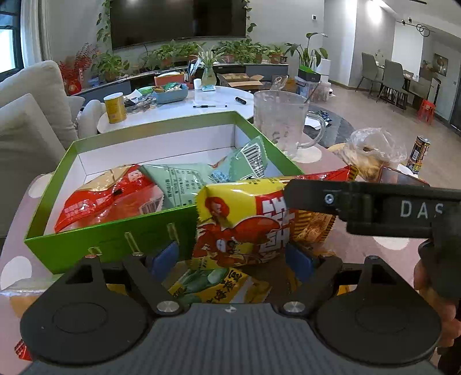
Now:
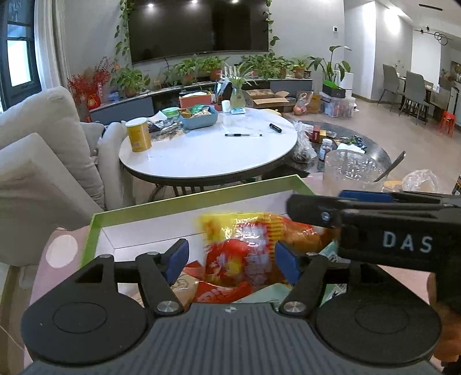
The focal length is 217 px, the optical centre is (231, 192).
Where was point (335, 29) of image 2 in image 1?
[314, 17]
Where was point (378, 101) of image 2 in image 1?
[356, 88]
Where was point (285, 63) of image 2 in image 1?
[261, 48]
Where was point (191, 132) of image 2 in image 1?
[163, 105]
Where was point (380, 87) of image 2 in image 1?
[358, 75]
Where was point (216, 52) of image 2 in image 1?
[194, 38]
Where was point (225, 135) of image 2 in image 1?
[193, 106]
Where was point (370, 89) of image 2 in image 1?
[349, 76]
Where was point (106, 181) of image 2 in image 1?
hidden
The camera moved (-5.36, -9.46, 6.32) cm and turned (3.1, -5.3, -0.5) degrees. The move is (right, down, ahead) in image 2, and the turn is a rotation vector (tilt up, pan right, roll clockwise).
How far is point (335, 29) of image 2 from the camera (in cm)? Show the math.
In image 1: (314, 17)
Lens distortion: too large to triangulate
Depth ≈ 225.8 cm
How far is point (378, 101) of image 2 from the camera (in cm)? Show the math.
In image 1: (356, 88)
Lens distortion: too large to triangulate
Depth ≈ 331.4 cm
